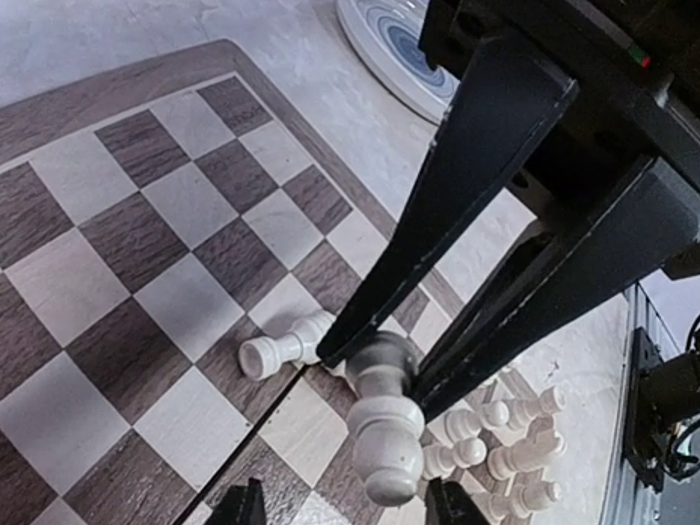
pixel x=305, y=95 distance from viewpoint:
0.329m
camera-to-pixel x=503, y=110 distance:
0.097m
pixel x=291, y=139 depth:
0.254m
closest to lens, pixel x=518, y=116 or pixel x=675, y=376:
Pixel x=518, y=116
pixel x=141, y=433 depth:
0.142m
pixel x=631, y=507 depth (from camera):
0.358m
